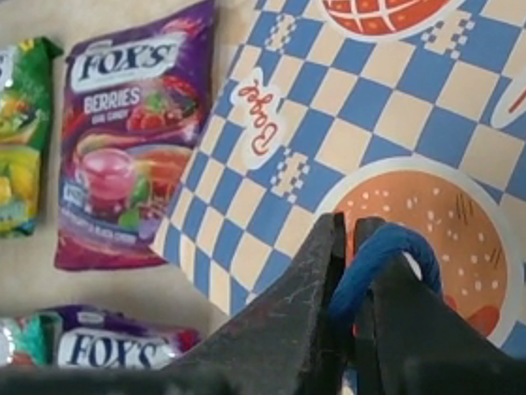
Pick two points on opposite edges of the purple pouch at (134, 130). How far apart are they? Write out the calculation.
True size ≈ 15.8 cm
Opposite edges: (126, 267), (141, 25)
Size in the image = √((141 − 126)² + (267 − 25)²) = 242 px
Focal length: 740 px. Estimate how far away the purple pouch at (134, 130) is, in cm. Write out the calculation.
Depth = focal length × true size ÷ size in the image = 740 × 15.8 ÷ 242 = 48.3 cm
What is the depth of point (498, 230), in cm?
16.4
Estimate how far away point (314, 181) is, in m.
0.189
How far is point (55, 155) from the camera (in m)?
0.528
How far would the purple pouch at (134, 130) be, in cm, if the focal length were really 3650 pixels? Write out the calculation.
Depth = focal length × true size ÷ size in the image = 3650 × 15.8 ÷ 242 = 238.3 cm
